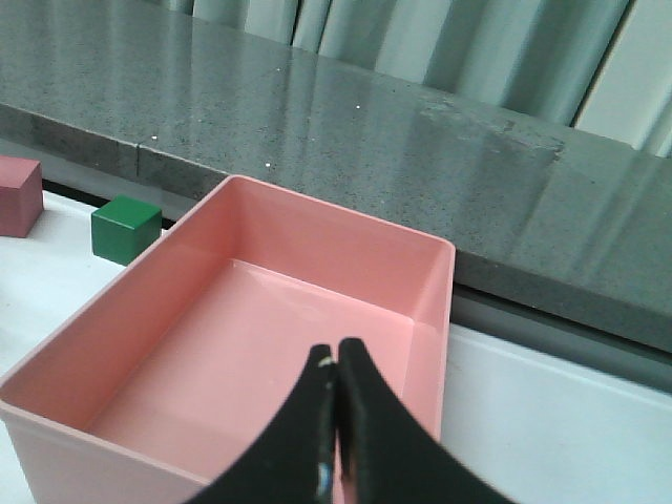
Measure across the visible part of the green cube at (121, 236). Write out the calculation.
Real size: about 6.5 cm
Edge pixels: (114, 261), (133, 200)
Size in the image = sqrt((133 - 114)^2 + (261 - 200)^2) = 64 px
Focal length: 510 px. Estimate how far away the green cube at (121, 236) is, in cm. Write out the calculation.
Distance from the camera = focal length * real size / size in the image = 510 * 6.5 / 64 = 51.8 cm
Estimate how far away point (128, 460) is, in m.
0.262
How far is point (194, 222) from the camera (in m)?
0.457
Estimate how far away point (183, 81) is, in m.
0.742
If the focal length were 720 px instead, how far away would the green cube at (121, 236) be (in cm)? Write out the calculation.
Distance from the camera = focal length * real size / size in the image = 720 * 6.5 / 64 = 73.1 cm
